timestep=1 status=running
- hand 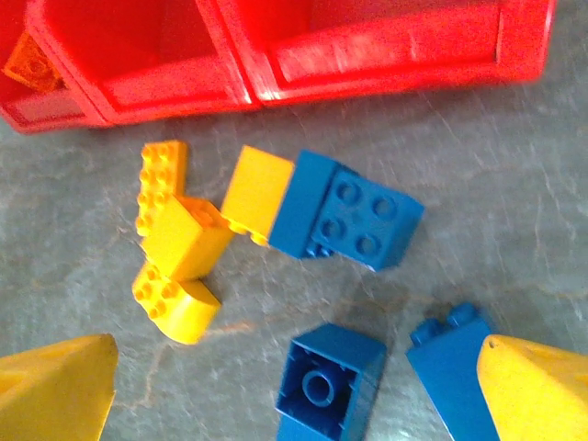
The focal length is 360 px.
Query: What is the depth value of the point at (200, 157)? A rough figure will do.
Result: Maybe 237 mm.
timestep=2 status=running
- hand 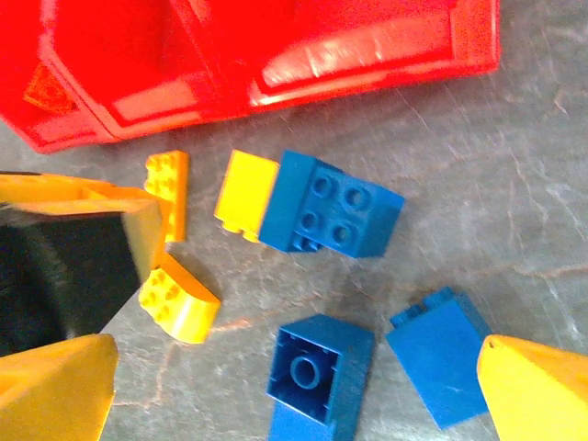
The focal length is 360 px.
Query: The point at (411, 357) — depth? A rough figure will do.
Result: 138 mm from the camera.
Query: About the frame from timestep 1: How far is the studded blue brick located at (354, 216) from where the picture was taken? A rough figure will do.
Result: It's roughly 143 mm from the lens.
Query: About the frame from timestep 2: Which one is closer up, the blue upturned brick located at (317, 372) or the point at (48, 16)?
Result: The blue upturned brick located at (317, 372) is nearer the lens.
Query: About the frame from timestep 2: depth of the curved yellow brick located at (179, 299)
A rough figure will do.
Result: 224 mm.
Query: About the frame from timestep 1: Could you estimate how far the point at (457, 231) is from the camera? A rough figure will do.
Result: The camera is 161 mm from the point at (457, 231).
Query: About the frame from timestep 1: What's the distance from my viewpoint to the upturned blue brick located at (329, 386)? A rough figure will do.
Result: Around 153 mm.
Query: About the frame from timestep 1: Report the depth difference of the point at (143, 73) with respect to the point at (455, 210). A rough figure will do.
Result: 39 mm behind.
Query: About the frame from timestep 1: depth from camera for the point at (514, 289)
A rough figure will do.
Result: Its depth is about 149 mm.
